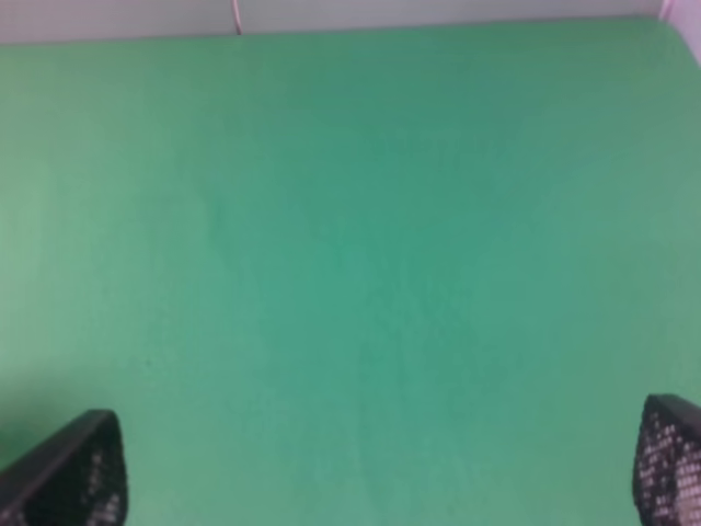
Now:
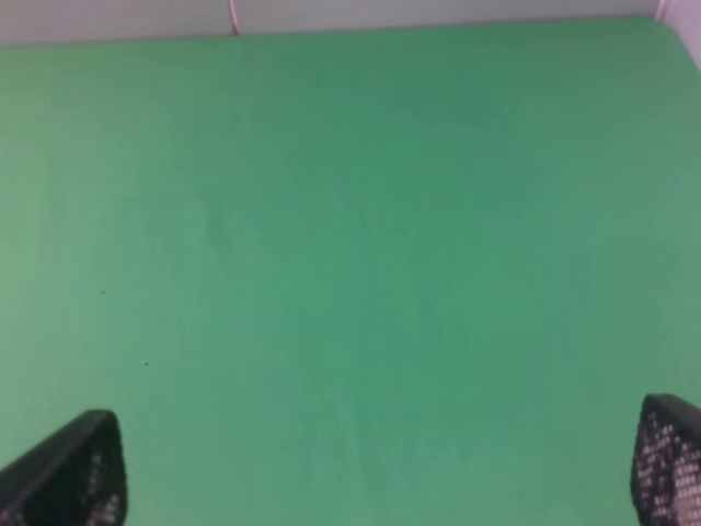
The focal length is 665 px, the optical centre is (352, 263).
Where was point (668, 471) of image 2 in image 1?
[670, 471]
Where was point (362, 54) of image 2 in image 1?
[364, 53]
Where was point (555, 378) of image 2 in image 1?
[557, 379]
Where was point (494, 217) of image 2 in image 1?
[496, 217]
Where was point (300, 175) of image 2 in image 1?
[302, 175]
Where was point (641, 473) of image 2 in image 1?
[643, 474]
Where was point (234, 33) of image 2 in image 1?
[237, 32]
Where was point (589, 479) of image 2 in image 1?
[591, 481]
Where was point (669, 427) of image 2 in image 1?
[671, 428]
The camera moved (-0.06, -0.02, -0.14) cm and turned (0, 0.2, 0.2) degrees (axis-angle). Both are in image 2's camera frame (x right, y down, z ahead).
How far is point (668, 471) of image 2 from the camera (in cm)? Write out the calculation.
Same point in image 1: (670, 471)
Lens distortion: small
Corrected for the turn = (670, 471) rotated by (0, -0.2, -0.2) degrees = (668, 470)
Parallax in y = 470 − 471 = -1 px, too small to triangulate
Depth by eye ≈ 10.5 cm
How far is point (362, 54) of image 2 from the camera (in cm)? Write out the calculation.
Same point in image 1: (364, 53)
Lens distortion: small
Corrected for the turn = (364, 53) rotated by (0, -0.2, -0.2) degrees = (361, 53)
Parallax in x = 361 − 362 = -1 px, too small to triangulate
Depth by eye ≈ 64.1 cm
